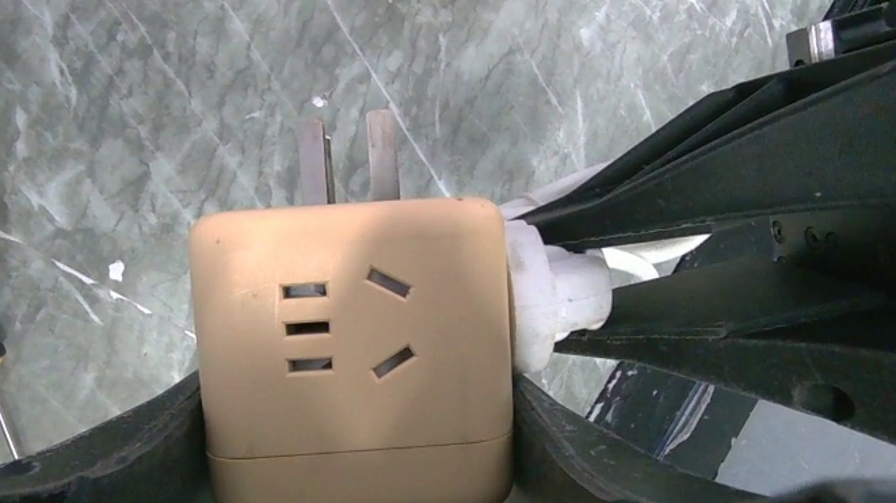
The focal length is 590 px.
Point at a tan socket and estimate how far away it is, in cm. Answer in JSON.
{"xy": [350, 293], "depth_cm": 9.9}
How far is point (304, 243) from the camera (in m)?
0.098
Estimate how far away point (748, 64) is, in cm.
34.0
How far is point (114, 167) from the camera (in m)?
0.233
